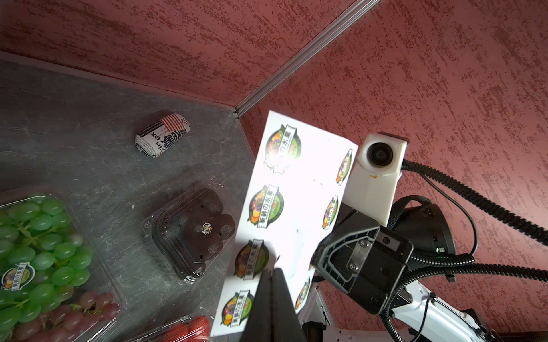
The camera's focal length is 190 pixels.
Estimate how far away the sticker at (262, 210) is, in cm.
9.3
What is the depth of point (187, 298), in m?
0.40
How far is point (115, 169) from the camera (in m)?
0.39
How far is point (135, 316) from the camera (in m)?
0.33
